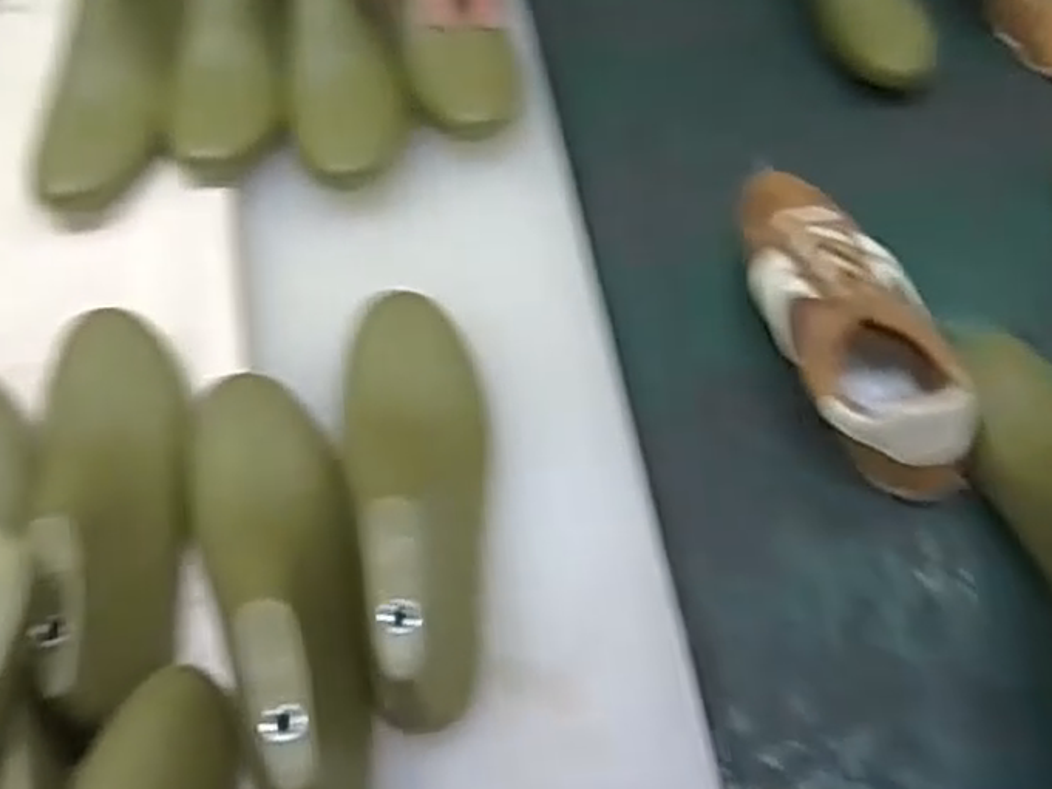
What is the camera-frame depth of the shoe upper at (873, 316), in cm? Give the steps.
Edges: (757, 174), (955, 493)
Real size across the view ≈ 23.8 cm
Size in the image = √((955 − 757)² + (493 − 174)²) = 375 px
Focal length ≈ 1110 px
Distance = focal length × real size / size in the image = 1110 × 23.8 / 375 = 70.4 cm
